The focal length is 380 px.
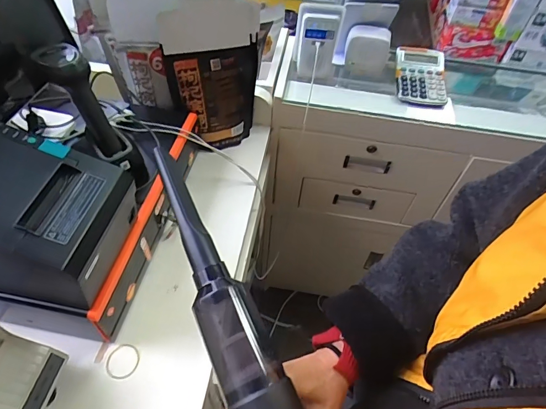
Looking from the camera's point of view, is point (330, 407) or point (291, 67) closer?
point (330, 407)

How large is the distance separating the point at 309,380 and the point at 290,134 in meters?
0.578

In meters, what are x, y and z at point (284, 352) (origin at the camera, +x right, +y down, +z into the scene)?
(0.040, 0.517, 1.332)

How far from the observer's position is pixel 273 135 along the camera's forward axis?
852mm

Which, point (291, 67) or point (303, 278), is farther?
point (303, 278)

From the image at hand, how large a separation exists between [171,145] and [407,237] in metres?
0.423

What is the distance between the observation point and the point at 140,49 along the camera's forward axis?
0.649 metres

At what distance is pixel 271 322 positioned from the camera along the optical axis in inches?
54.85

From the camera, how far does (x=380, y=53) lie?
0.791 meters

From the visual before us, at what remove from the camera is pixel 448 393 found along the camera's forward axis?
0.784ft

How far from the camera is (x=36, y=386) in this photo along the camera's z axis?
442mm

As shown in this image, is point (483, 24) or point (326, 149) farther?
point (483, 24)

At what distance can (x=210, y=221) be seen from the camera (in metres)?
0.759

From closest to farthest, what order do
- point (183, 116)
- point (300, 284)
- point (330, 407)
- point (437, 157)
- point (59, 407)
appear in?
point (330, 407) → point (59, 407) → point (183, 116) → point (437, 157) → point (300, 284)

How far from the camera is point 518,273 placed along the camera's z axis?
24.4 cm

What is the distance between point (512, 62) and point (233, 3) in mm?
1811

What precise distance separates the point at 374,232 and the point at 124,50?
30.03 inches

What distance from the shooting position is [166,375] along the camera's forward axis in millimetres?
524

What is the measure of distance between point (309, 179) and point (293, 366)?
2.057 feet

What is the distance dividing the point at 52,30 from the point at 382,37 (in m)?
0.591

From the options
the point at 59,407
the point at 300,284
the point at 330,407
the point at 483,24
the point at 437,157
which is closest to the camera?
the point at 330,407

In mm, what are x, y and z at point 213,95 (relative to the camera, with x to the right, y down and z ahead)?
(-109, -198, 695)

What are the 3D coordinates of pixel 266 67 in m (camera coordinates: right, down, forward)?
(-0.018, -0.364, 1.011)
